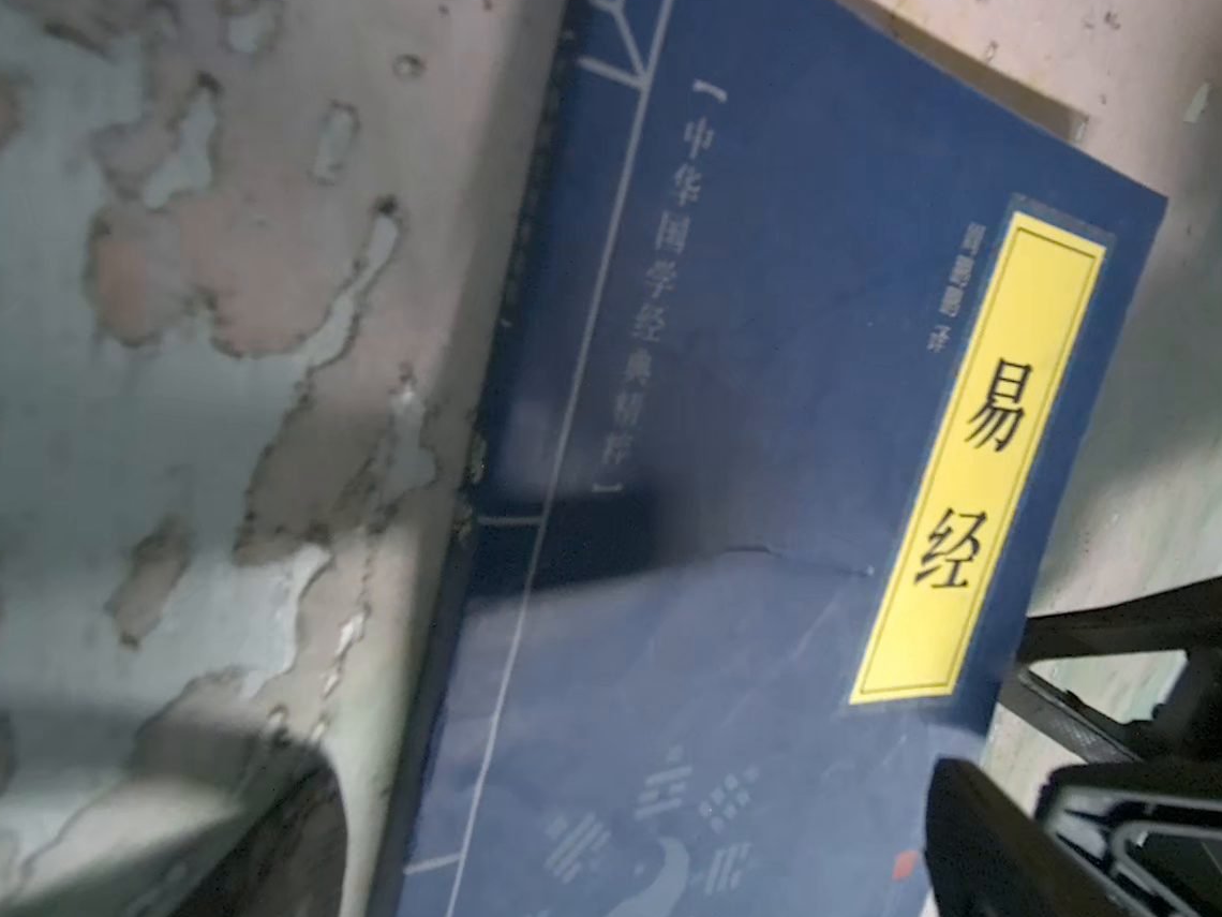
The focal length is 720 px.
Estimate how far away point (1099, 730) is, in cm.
17.9
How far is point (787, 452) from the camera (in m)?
0.108
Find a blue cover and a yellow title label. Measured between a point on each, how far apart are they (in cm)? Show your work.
Blue cover: pixel (664, 803), depth ≈ 11.6 cm
Yellow title label: pixel (1036, 302), depth ≈ 12.7 cm
Offset across the image ≈ 10.1 cm
Depth offset = 12.7 - 11.6 = 1.1 cm
Distance = √(offset across the image² + depth offset²) = √(10.1² + 1.1²) = 10.2 cm
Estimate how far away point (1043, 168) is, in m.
0.118
